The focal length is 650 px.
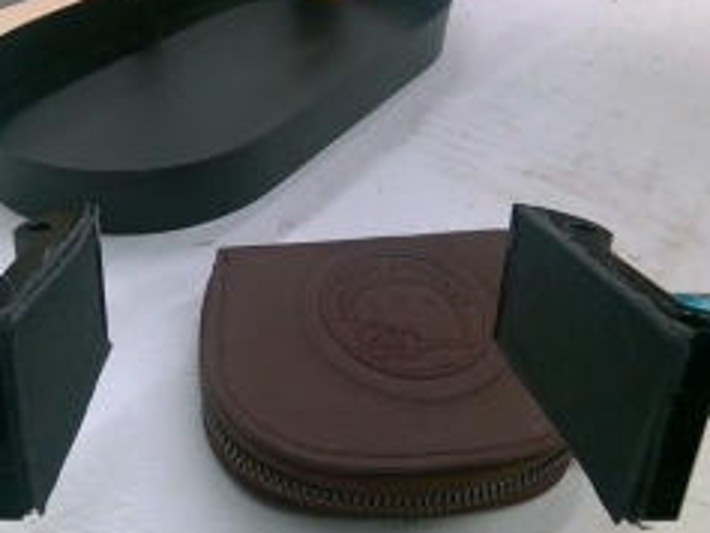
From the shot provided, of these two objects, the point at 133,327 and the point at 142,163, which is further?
the point at 142,163

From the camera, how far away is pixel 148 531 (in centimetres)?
16.1

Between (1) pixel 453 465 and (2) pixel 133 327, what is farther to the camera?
(2) pixel 133 327

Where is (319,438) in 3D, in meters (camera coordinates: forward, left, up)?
(0.157, 0.009, -0.041)

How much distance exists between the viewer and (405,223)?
0.862ft

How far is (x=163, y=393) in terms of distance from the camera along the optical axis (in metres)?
0.190

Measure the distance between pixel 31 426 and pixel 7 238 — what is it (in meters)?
0.182

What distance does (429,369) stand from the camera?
0.581ft

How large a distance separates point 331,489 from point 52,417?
89 millimetres

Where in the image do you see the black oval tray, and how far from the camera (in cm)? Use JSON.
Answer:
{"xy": [211, 184], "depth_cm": 23.8}

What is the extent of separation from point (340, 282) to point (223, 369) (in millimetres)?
47

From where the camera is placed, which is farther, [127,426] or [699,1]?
[699,1]

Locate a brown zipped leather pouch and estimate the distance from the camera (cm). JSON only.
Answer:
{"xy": [375, 333], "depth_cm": 18.3}

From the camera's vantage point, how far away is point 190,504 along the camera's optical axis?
16.7 cm

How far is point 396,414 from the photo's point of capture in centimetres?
16.5

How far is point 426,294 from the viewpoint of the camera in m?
0.197

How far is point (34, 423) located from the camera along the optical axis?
0.248ft

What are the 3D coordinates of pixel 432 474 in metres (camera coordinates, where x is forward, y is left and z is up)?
(0.159, -0.017, -0.048)

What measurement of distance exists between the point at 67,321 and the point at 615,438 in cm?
7.3
